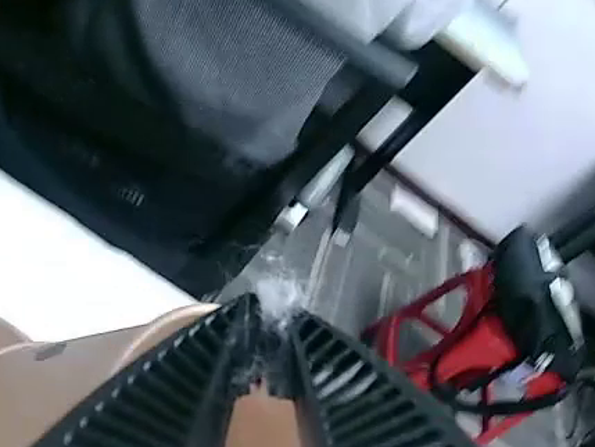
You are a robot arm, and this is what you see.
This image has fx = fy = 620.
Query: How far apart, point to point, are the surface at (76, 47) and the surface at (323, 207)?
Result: approx 125.2 cm
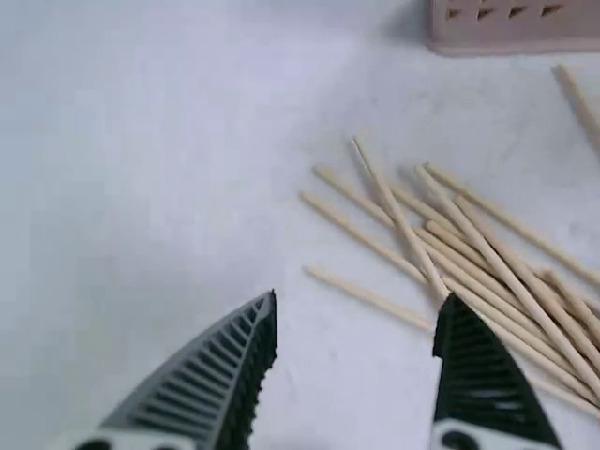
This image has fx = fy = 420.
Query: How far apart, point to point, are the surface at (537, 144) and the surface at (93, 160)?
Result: approx 27.3 cm
